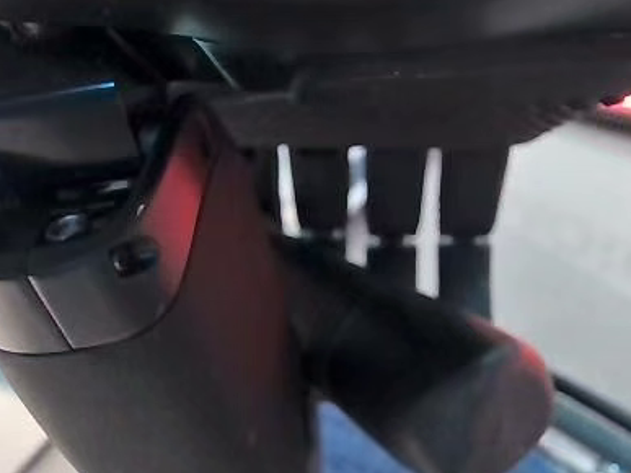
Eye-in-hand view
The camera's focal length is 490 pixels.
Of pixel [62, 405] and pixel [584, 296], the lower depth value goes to pixel [62, 405].
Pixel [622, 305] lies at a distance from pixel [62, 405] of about 867 mm.
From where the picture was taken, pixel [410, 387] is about 65 mm away.
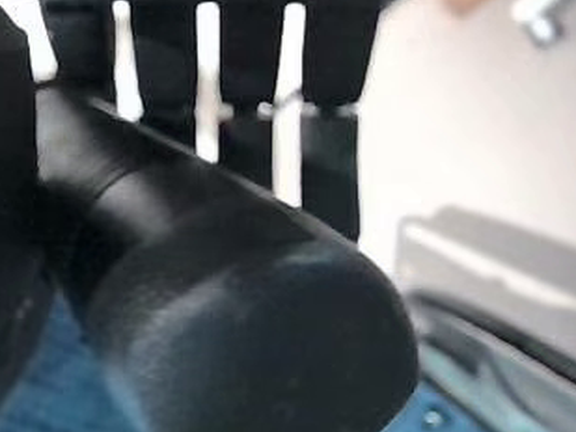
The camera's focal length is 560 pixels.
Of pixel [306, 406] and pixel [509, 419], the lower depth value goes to pixel [306, 406].
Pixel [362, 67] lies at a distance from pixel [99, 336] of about 78 mm.
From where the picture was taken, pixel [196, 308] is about 58 mm away.
